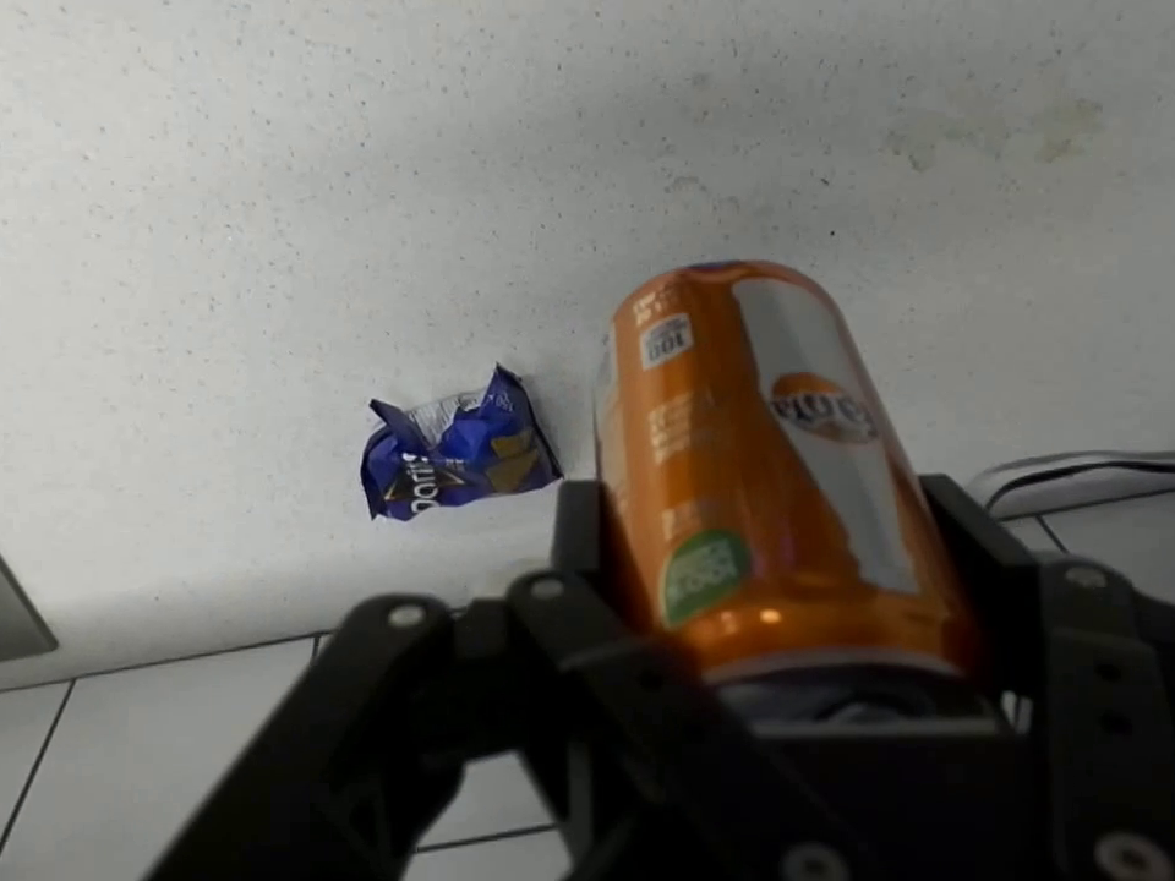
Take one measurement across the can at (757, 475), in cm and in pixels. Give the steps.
Real size: about 5.0 cm
Edges: (605, 488), (907, 463)
Size in pixels = sqrt((907 - 605)^2 + (488 - 463)^2) = 303 px
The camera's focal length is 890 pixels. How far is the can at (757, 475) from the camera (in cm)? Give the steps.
Depth = focal length * real size / size in pixels = 890 * 5.0 / 303 = 14.7 cm
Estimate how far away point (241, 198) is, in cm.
52.0
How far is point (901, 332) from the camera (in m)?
0.630
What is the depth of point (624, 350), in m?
0.174
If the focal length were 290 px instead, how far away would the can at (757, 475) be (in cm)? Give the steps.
Depth = focal length * real size / size in pixels = 290 * 5.0 / 303 = 4.8 cm
